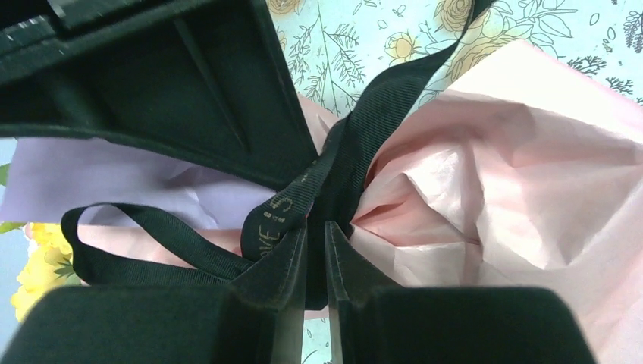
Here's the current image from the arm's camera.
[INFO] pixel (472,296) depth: 1.3 in
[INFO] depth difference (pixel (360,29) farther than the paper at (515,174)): 4.7 in
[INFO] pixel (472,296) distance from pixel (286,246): 3.2 in
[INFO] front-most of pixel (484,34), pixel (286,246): Pixel (286,246)
